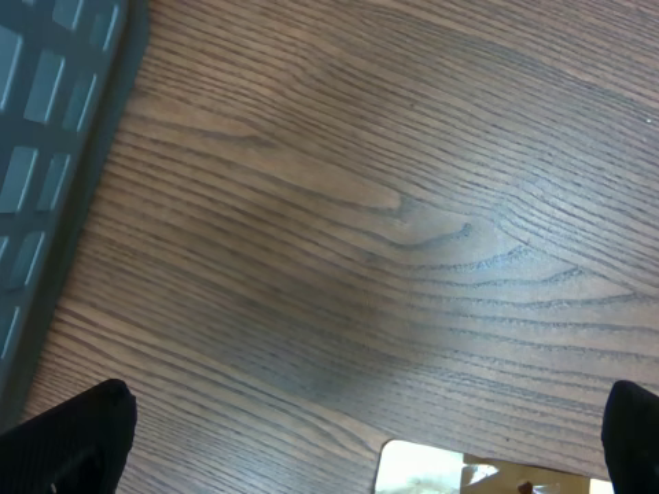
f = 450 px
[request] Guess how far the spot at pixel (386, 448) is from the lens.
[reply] 0.242 metres
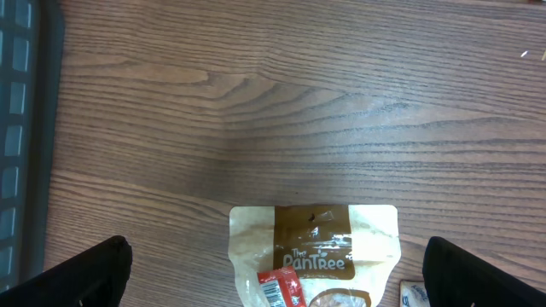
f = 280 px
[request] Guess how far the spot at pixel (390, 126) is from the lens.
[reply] 0.251 metres
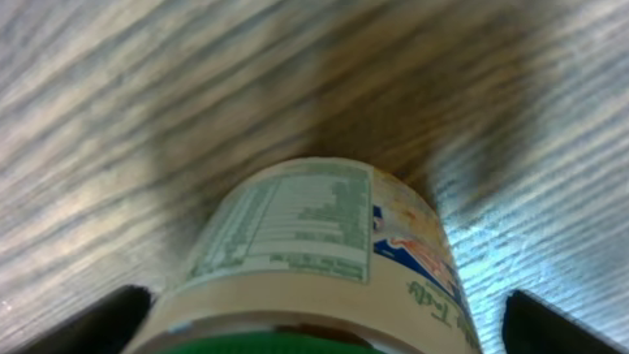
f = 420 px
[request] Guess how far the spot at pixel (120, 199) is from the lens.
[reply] 0.123 metres
